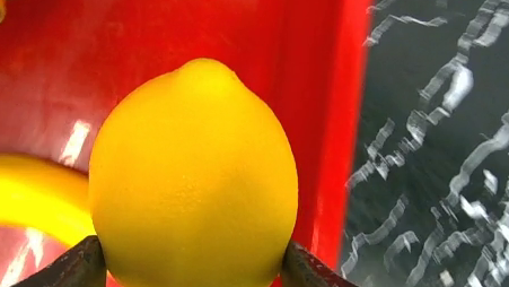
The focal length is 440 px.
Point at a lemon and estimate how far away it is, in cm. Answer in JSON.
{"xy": [194, 182], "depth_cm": 11.2}
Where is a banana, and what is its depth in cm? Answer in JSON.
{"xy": [9, 190], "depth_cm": 21.1}
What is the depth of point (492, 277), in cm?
28.6
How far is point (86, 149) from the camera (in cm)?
24.9
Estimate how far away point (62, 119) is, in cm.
24.6
